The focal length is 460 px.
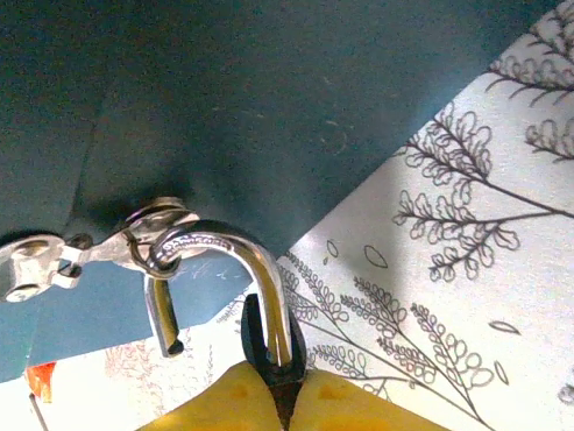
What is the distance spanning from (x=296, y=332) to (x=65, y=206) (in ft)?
0.160

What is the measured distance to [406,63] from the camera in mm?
67

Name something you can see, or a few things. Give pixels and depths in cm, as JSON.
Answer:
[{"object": "blue swirl-painted tin box", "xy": [253, 72], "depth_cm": 6.0}, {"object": "tiny silvery metal padlock", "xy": [271, 311], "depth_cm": 8.5}]

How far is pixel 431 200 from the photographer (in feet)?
0.281

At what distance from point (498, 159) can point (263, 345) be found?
56mm

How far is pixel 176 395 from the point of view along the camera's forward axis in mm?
193

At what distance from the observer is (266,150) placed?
7.6 cm

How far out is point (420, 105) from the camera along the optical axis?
79 mm

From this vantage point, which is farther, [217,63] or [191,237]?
[191,237]

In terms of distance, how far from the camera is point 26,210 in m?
0.066

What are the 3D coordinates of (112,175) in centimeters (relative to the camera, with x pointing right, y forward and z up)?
(-2.6, 6.7, 0.6)

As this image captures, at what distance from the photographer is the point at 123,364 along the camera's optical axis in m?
0.248

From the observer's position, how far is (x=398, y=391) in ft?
0.313

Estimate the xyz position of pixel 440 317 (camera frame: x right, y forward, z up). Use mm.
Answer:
(29, 86, -19)

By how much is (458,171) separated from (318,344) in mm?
57

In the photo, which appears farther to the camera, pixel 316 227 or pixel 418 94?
pixel 316 227

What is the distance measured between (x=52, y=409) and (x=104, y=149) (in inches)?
20.03

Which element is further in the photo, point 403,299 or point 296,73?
point 403,299
